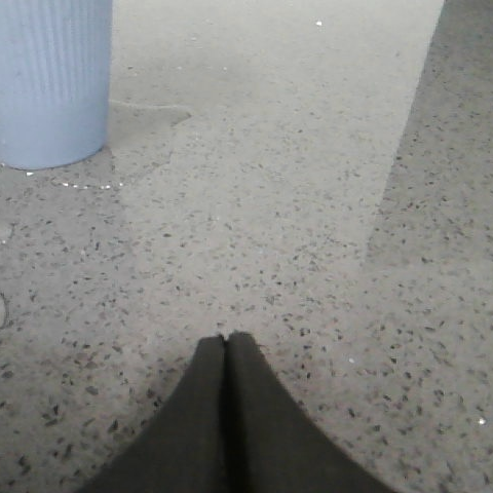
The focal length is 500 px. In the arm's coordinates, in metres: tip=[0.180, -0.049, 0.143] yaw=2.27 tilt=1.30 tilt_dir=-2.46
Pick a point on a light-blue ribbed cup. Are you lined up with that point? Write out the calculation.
Light-blue ribbed cup: pixel (29, 61)
Where the gripper would land if it went straight down: (232, 429)
Error right in the image ≈ -0.073 m
Error up in the image ≈ 0.116 m
Image right, in the arm's axes = (cos(yaw), sin(yaw)) = (cos(2.27), sin(2.27)) = (-0.644, 0.765)
Image up, in the arm's axes = (-sin(yaw), cos(yaw)) = (-0.765, -0.644)
Move = error right × image right + error up × image up = -0.073 × (-0.644, 0.765) + 0.116 × (-0.765, -0.644) = (-0.042, -0.131) m
New position = tip + move = (0.180, -0.049) + (-0.042, -0.131) = (0.138, -0.180) m
Distance to move = √((-0.042)² + (-0.131)²) = 0.138 m
Lined up (within 0.02 m)? 0.138 ≥ 0.02, so no
